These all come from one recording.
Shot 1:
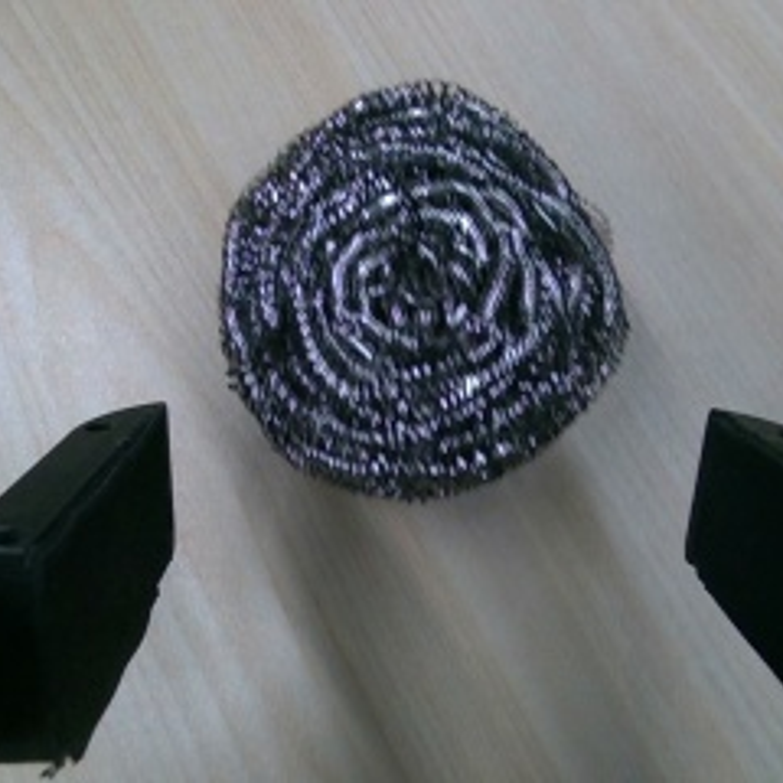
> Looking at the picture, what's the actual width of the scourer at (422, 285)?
roughly 0.054m
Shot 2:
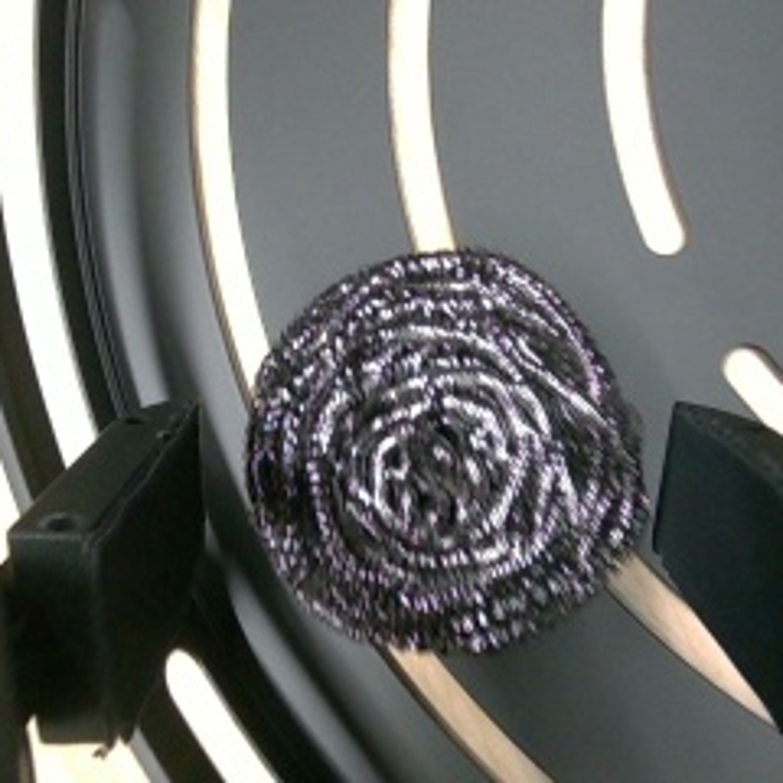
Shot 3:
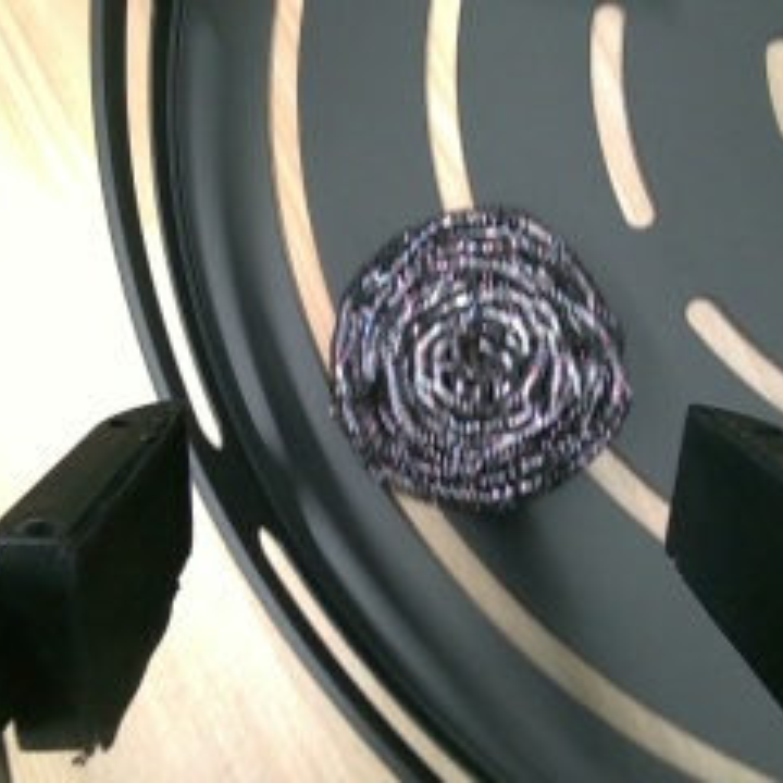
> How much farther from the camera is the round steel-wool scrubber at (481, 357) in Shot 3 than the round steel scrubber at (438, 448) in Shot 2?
0.036m
